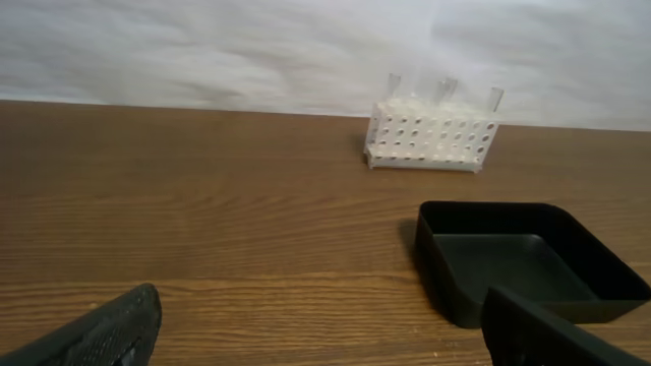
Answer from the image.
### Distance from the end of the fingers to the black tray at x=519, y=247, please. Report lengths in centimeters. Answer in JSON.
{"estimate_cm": 36.2}

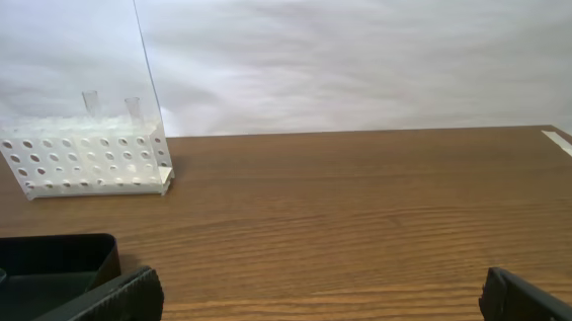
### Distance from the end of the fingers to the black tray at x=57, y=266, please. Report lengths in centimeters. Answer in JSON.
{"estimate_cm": 33.9}

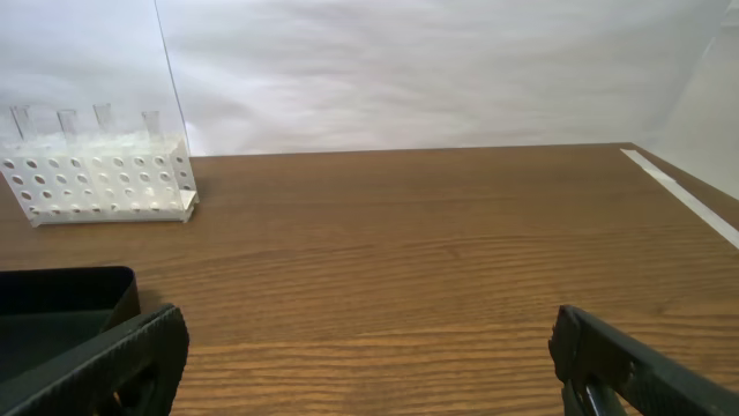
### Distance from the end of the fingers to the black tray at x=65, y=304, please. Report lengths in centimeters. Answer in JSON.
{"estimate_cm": 33.9}

